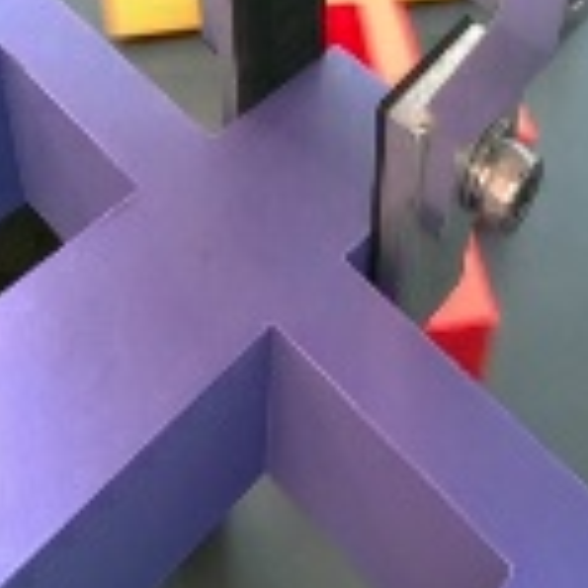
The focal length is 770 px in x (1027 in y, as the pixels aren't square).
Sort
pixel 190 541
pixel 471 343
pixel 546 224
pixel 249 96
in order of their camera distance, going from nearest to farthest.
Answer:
pixel 190 541 < pixel 249 96 < pixel 471 343 < pixel 546 224

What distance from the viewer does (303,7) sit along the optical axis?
14.6 centimetres

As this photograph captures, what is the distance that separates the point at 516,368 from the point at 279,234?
0.510 ft

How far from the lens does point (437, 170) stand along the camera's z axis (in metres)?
0.117

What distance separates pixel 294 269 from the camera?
126 mm

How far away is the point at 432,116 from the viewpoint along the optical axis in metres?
0.116

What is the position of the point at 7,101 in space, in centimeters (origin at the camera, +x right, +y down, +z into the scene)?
(-5.9, -2.9, 16.2)

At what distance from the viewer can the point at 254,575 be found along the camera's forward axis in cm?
22.2

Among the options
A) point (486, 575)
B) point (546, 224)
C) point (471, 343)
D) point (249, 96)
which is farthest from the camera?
point (546, 224)

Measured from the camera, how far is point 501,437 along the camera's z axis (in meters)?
0.111

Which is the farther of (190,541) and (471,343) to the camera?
(471,343)

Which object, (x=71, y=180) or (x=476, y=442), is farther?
(x=71, y=180)

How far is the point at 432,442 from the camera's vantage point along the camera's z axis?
11.0 cm

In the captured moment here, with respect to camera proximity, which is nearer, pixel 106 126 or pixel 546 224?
pixel 106 126

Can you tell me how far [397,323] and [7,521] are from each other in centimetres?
6.1

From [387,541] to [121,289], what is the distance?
0.168 feet

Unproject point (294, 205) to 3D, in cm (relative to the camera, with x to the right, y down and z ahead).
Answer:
(0.0, -1.1, 13.4)

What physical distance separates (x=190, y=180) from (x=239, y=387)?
0.032m

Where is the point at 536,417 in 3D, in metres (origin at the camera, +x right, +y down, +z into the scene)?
(0.079, 0.031, 0.251)

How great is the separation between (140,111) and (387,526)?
7.3cm

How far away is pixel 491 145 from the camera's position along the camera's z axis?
11.7 cm

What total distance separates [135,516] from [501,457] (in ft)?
0.175

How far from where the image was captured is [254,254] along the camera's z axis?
5.01 inches
